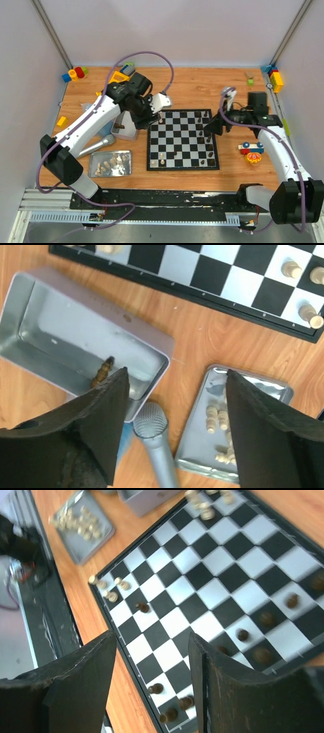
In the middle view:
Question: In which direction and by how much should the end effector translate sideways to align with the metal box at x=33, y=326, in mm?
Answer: 193 mm to the left

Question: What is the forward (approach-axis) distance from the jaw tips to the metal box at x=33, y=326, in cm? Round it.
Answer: 16 cm

